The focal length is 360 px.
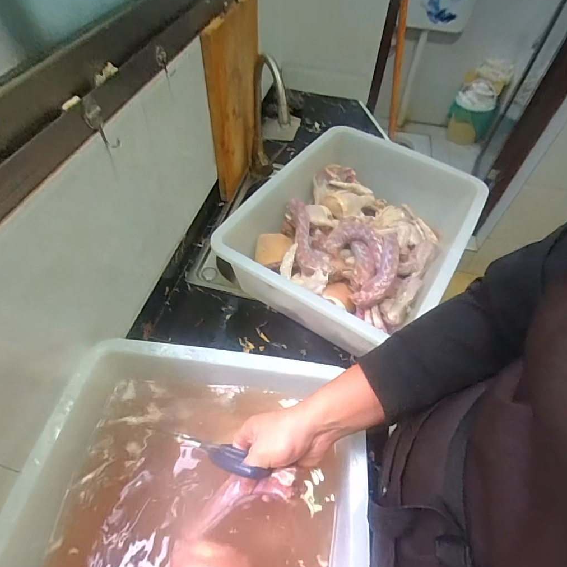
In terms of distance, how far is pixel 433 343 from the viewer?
0.349 metres

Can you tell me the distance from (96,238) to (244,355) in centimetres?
25.0

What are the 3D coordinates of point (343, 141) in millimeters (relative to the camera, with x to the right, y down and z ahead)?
(135, -320, 825)

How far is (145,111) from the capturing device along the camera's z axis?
0.506 meters

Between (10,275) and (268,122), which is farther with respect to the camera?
(268,122)

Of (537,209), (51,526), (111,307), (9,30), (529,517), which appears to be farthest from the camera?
(537,209)

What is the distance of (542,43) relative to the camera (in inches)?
43.00

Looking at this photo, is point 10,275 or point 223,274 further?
point 223,274

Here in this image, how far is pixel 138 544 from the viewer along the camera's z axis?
1.388ft

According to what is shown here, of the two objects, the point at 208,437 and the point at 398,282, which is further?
the point at 398,282

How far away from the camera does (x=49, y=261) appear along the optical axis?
1.322 feet

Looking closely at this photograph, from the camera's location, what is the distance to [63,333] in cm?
44.8

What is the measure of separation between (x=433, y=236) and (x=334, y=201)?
22.9 centimetres

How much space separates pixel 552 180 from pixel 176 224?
3.961 feet

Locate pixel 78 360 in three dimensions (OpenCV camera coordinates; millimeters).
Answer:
(-264, 100, 472)

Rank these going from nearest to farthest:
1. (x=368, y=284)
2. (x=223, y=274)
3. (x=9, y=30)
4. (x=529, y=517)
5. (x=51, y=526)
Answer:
(x=529, y=517), (x=9, y=30), (x=51, y=526), (x=368, y=284), (x=223, y=274)

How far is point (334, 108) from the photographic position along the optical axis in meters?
1.212

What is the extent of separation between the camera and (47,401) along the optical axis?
1.425 ft

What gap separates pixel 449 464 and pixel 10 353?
0.427 meters

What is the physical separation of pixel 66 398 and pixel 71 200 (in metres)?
0.244

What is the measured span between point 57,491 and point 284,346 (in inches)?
15.48

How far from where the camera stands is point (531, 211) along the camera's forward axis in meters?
1.323

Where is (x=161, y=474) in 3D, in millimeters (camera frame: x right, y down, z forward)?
(-157, 246, 467)
